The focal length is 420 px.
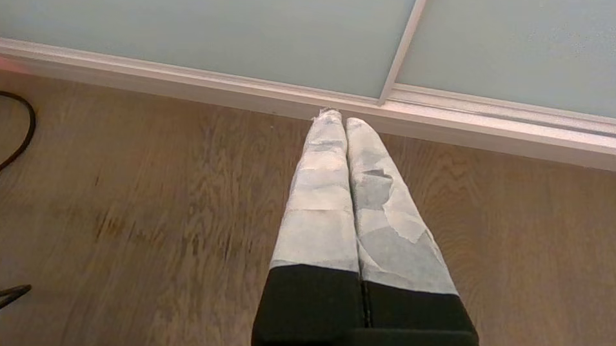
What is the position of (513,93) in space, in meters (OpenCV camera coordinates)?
(0.320, -0.124, 0.644)

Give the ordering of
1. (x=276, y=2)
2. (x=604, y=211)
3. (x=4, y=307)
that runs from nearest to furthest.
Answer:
(x=276, y=2) < (x=4, y=307) < (x=604, y=211)

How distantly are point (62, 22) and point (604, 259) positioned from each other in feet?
3.283

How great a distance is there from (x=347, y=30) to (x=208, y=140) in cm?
32.9

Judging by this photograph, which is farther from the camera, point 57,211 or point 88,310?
point 57,211

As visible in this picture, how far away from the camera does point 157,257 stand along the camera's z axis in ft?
2.202

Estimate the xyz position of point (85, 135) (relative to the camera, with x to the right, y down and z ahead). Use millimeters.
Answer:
(-405, -68, 744)

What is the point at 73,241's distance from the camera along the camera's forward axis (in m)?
0.671

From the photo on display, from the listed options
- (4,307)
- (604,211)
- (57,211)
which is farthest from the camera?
(604,211)

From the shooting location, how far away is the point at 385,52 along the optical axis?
60.6cm

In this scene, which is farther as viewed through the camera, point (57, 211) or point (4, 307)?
point (57, 211)

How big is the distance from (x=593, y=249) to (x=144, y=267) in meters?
0.761

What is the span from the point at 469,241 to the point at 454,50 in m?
0.329

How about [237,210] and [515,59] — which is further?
[237,210]

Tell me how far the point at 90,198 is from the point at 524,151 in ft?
2.556

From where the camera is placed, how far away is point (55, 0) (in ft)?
2.017

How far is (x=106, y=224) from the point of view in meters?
0.686

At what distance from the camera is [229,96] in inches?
30.00

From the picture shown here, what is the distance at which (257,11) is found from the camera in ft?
1.883

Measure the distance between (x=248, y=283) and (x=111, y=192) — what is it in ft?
0.929

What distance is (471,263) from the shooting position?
706mm

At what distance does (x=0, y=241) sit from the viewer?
664mm

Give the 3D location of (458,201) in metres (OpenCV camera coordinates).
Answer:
(0.266, 0.049, 0.745)
